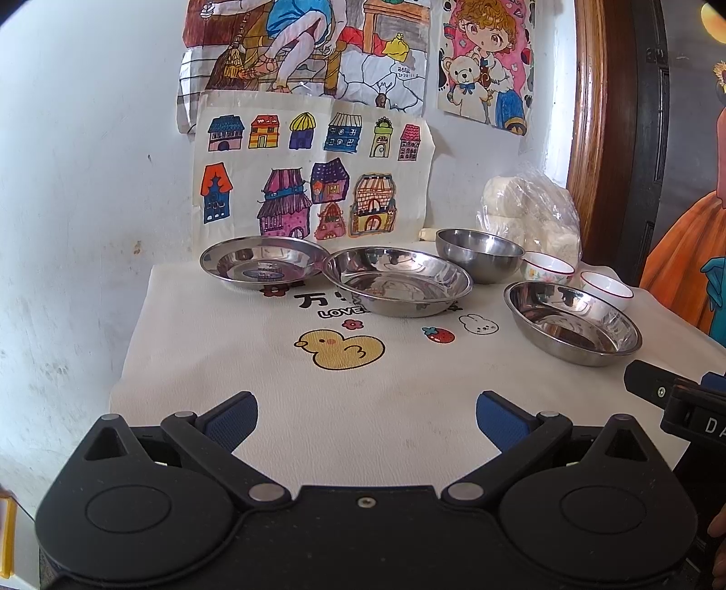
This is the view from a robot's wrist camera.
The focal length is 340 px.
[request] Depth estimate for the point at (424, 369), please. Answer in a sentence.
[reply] Looking through the camera, the point at (424, 369) is about 0.260 metres away.
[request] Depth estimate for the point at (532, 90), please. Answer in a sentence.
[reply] Looking through the camera, the point at (532, 90) is about 0.547 metres away.
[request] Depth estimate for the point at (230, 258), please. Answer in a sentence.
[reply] Looking through the camera, the point at (230, 258) is about 0.399 metres away.
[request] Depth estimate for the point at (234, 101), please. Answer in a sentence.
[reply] Looking through the camera, the point at (234, 101) is about 0.355 metres away.
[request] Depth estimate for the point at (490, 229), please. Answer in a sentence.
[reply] Looking through the camera, the point at (490, 229) is about 0.536 metres away.
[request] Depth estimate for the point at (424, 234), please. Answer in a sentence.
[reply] Looking through the camera, the point at (424, 234) is about 0.566 metres away.
